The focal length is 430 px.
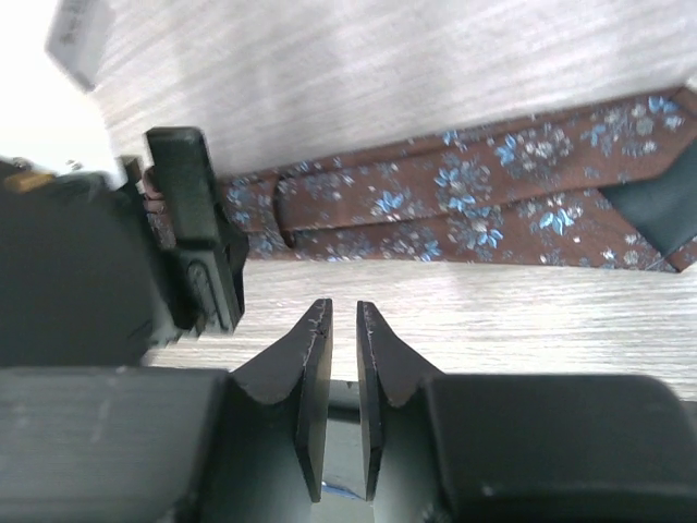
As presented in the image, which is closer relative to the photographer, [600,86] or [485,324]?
[600,86]

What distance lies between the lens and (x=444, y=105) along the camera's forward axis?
227 millimetres

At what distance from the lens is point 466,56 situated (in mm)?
216

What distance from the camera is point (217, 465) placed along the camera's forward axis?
0.042 m

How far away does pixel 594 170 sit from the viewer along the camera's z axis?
7.44 inches

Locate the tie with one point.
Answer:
[468,206]

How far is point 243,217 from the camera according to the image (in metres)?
0.300

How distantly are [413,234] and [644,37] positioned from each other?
0.135 metres

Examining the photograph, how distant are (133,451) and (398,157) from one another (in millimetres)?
225

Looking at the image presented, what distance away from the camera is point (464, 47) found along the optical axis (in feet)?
0.708

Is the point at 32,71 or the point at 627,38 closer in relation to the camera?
the point at 32,71

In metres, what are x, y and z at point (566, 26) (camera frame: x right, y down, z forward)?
(0.099, -0.107, 0.193)

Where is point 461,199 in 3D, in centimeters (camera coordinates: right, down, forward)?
(5.8, -3.2, 22.3)

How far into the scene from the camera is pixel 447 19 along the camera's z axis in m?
0.217

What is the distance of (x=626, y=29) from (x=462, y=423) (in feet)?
0.712

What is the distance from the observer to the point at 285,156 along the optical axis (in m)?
0.284

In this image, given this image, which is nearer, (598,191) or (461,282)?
(598,191)
